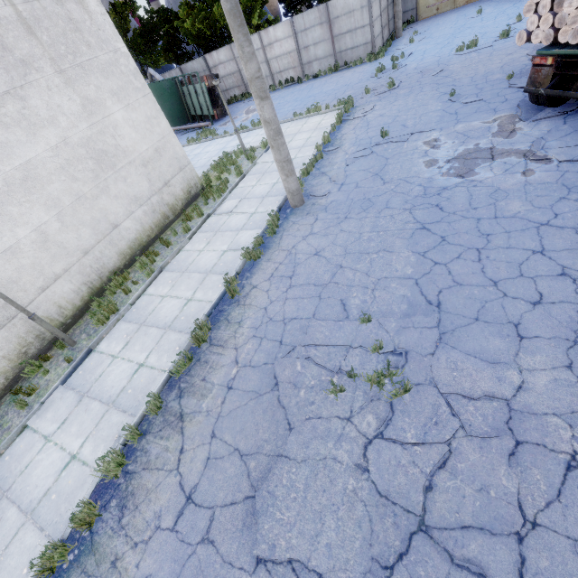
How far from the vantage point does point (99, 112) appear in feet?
29.8

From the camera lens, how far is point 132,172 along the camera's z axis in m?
10.1

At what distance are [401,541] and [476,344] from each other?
2931 mm

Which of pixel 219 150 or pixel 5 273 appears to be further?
pixel 219 150

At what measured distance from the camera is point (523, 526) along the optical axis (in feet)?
10.3

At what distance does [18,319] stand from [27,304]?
0.42 m

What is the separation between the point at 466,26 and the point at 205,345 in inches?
987

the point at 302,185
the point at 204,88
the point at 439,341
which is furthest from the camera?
the point at 204,88

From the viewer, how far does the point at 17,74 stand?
24.1 ft

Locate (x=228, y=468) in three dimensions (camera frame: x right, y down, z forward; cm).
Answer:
(-95, 281, 452)

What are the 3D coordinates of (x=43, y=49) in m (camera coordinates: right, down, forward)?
(-6.60, -6.45, 7.77)

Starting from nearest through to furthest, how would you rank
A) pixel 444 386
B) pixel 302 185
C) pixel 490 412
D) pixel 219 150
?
pixel 490 412
pixel 444 386
pixel 302 185
pixel 219 150

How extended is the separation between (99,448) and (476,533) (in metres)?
6.16

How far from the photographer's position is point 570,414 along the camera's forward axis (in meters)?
3.65

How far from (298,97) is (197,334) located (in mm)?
19529

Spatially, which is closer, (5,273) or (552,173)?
(552,173)

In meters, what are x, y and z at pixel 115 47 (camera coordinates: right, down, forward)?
(-5.63, -7.82, 9.36)

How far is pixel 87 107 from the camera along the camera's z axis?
28.8ft

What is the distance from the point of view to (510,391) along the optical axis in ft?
13.1

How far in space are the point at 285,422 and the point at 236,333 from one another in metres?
2.37

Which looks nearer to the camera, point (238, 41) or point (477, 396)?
point (477, 396)

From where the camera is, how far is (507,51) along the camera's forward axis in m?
13.0

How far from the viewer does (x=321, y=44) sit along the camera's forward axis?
21312mm
